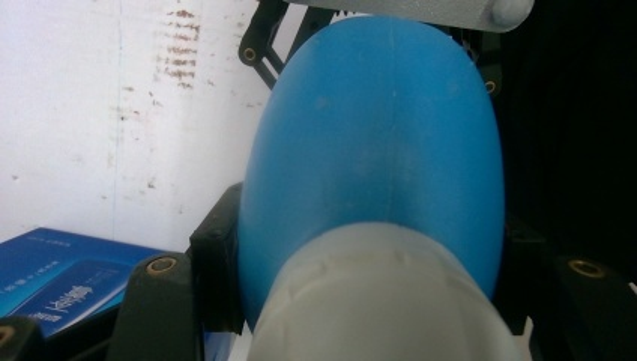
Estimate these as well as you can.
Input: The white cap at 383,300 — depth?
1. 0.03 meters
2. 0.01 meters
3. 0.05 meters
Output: 3
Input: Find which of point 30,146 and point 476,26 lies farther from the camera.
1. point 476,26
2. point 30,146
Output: 2
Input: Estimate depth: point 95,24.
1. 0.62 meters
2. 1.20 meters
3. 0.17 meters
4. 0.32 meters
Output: 4
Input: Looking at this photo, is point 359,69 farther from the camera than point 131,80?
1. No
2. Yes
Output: 1
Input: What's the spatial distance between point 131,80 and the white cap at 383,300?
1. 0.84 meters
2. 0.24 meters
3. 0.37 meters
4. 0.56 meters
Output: 3
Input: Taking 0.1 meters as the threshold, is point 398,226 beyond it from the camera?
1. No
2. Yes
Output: 1
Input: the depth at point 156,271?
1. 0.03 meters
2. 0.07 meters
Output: 2
